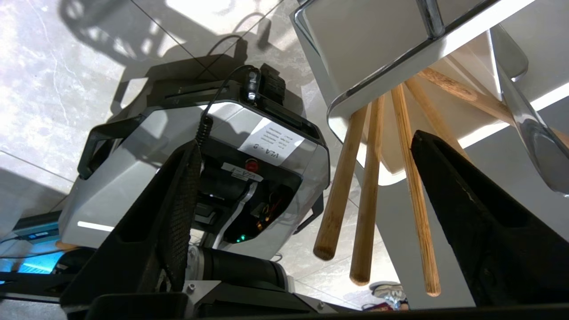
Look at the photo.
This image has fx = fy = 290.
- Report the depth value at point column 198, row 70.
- About 747mm from the camera.
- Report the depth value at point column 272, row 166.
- About 655mm from the camera.
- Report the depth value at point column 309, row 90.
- About 831mm from the camera.
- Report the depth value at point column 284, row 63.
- About 764mm from the camera.
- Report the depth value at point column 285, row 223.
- About 814mm from the camera.
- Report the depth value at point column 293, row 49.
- About 740mm from the camera.
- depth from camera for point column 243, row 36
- Estimated at 703mm.
